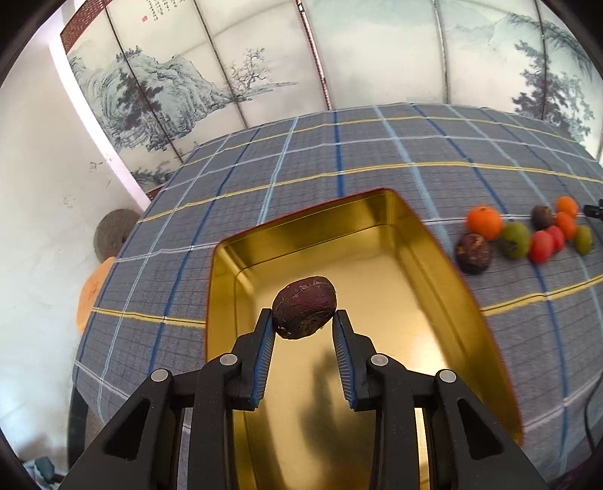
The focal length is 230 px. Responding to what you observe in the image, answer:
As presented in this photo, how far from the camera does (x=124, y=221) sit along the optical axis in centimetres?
122.6

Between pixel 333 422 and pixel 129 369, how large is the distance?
0.235 meters

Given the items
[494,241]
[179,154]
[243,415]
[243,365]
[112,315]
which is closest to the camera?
[243,365]

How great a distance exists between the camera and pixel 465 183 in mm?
237

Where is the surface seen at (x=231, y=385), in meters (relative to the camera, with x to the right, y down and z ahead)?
(-0.024, 0.044, 0.067)

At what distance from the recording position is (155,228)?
1.199 ft

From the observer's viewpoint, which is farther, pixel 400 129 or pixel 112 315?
pixel 400 129

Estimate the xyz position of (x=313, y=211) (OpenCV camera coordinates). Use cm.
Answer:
(1.1, -4.1, 21.3)

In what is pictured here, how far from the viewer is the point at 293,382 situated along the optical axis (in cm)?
15.7

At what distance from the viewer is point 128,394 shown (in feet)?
0.558

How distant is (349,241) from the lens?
0.745 feet

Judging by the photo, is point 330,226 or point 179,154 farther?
point 179,154

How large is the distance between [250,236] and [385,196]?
133 mm

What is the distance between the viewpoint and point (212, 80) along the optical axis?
826mm

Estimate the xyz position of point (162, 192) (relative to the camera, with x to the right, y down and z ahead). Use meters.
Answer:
(-0.333, -0.149, 0.466)

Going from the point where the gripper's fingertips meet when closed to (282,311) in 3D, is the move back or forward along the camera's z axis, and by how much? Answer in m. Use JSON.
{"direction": "back", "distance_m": 0.023}

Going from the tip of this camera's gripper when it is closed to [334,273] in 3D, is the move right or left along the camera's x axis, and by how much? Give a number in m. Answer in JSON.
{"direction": "right", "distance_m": 0.029}

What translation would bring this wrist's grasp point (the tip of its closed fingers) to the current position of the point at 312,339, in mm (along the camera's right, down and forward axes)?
(8, 32, 45)

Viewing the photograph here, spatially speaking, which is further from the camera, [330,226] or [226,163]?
[226,163]

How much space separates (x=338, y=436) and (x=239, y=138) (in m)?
0.627

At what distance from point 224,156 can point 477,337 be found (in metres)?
0.550

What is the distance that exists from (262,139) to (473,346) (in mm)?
537

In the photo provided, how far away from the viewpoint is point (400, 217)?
202 millimetres

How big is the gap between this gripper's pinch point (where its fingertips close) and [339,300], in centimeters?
6.7

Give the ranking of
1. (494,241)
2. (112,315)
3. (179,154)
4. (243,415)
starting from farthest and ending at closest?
1. (179,154)
2. (112,315)
3. (494,241)
4. (243,415)

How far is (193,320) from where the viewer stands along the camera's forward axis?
216 millimetres

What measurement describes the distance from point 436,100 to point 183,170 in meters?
0.935
